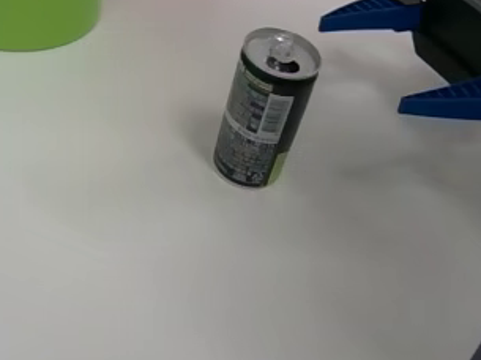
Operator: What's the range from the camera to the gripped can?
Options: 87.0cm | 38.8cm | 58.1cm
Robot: 38.8cm
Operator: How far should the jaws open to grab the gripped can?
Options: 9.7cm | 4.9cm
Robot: 4.9cm
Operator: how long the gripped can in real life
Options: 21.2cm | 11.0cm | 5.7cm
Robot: 11.0cm
